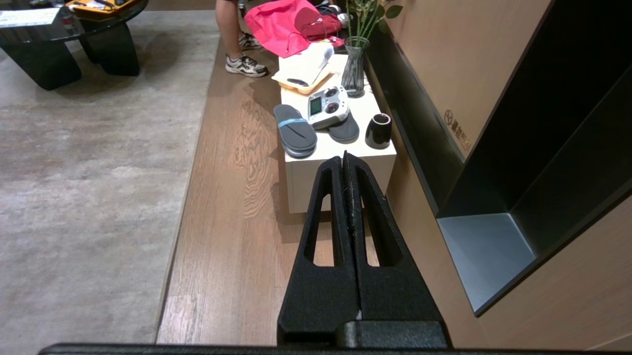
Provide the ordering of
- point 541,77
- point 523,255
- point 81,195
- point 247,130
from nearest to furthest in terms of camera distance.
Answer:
point 541,77 → point 523,255 → point 81,195 → point 247,130

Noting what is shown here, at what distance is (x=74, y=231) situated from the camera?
1287 mm

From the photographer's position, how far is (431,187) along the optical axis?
0.984m

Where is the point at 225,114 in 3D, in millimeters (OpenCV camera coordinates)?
(-513, -346, 1832)

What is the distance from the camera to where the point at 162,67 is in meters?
2.141

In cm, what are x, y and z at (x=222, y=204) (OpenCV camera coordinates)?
(-40.6, 13.5, 140.6)

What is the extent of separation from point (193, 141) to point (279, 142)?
451 mm

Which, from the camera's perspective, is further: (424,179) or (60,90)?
(60,90)

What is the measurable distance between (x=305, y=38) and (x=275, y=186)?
0.767 meters

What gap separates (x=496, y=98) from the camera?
69.4 cm

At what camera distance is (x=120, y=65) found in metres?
2.008

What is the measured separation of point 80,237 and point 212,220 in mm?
522

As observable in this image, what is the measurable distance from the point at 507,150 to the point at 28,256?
5.526ft

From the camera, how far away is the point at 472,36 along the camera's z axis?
29.27 inches

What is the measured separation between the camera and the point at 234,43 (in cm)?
197.5

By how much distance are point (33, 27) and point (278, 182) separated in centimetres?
145.7

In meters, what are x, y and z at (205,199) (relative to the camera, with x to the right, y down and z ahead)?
(-0.487, 0.114, 1.420)

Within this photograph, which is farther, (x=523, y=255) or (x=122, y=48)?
(x=122, y=48)

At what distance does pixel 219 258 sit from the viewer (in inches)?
48.47

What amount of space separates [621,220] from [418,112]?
0.687m

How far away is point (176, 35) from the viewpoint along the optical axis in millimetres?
2445

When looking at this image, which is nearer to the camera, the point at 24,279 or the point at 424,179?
the point at 424,179

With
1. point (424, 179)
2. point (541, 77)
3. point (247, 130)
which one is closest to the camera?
point (541, 77)
